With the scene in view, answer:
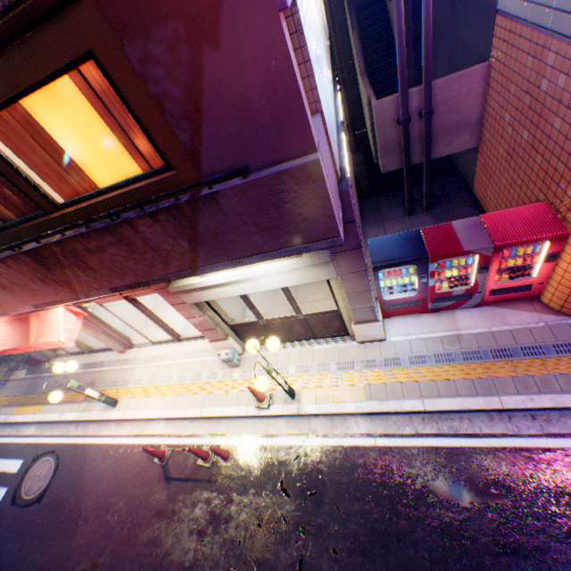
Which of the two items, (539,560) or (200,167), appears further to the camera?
(539,560)

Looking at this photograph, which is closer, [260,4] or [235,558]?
[260,4]

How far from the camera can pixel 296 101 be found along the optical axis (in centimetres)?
259

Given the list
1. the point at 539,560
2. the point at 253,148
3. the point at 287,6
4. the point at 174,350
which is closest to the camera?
the point at 287,6

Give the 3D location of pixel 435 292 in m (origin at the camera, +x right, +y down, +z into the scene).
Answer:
(3.47, 0.15, 6.58)

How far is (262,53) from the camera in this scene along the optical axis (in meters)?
2.34

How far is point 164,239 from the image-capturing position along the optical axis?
3861 mm

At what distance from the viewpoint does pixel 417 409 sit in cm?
595

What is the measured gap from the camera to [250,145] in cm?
293

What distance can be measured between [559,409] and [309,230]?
588 cm

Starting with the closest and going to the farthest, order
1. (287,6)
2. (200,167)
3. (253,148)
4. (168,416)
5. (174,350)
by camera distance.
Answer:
(287,6)
(253,148)
(200,167)
(168,416)
(174,350)

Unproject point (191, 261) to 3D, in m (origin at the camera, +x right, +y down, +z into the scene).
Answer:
(-1.37, -0.34, 4.16)

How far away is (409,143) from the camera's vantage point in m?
7.87

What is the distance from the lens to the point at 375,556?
4.96 meters

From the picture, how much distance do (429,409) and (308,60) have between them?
634 centimetres

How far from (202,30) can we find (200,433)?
8.07 meters

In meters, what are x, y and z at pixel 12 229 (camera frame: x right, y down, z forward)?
(-5.69, -1.16, 5.95)

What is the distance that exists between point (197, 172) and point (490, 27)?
7.42 m

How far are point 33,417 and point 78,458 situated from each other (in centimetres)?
301

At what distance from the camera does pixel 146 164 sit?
517 centimetres

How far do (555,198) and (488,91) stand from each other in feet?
11.9

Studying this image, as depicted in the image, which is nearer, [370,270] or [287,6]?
[287,6]

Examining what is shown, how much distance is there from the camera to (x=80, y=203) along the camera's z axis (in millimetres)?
5336
